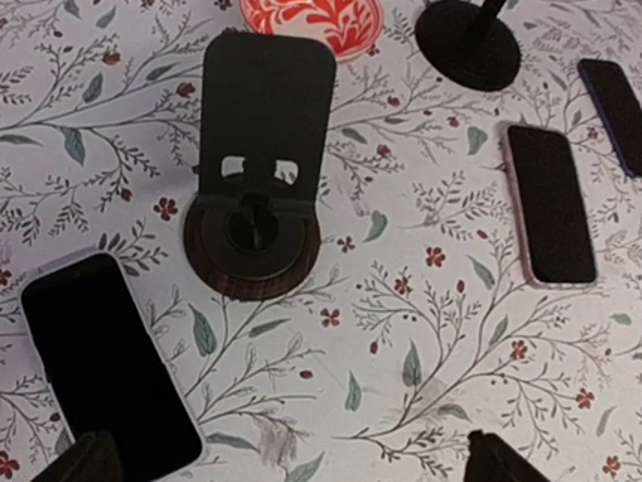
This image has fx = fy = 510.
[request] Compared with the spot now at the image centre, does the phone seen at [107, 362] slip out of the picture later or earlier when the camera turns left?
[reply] later
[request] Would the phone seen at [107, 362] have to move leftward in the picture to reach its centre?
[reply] no
